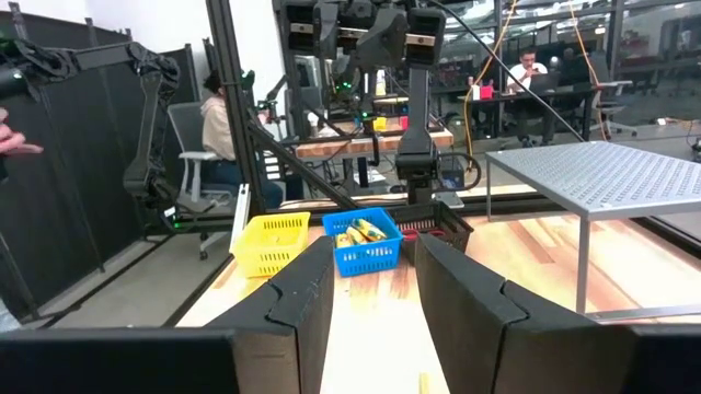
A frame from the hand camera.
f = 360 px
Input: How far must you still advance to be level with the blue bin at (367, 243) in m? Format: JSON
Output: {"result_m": 0.381}
